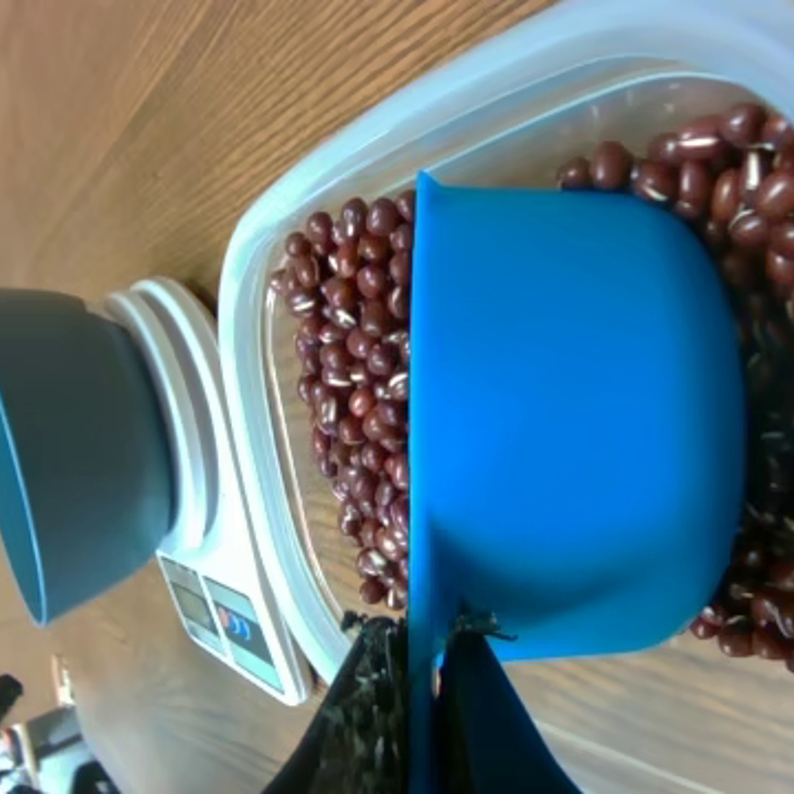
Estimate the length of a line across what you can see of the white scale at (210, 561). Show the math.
Real span ≈ 22.1 cm
Edge pixels: (142, 281), (252, 683)
Span in pixels = √((252 - 142)² + (683 - 281)²) = 417 px
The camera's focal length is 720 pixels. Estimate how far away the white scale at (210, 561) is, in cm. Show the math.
Depth = focal length · real span / span in pixels = 720 · 22.1 / 417 = 38.2 cm
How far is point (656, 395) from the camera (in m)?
0.099
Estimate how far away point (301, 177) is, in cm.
13.7
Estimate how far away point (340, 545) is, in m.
0.184
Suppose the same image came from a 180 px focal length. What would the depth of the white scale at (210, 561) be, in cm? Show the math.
Depth = focal length · real span / span in pixels = 180 · 22.1 / 417 = 9.5 cm
